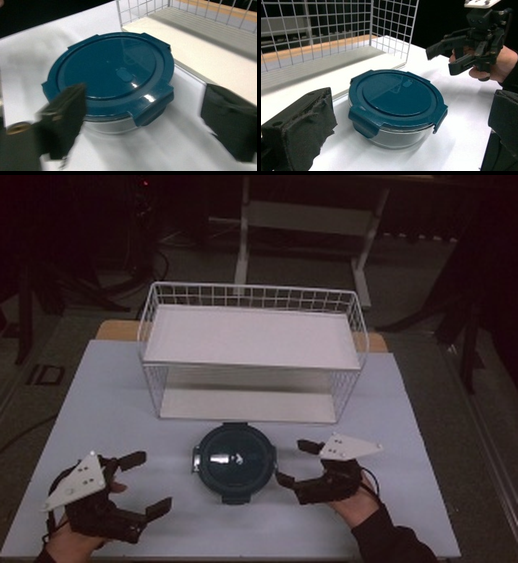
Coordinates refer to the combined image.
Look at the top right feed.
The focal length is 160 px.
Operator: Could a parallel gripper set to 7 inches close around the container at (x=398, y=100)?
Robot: Yes
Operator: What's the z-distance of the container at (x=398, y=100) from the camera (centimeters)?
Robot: About 23.8 centimeters
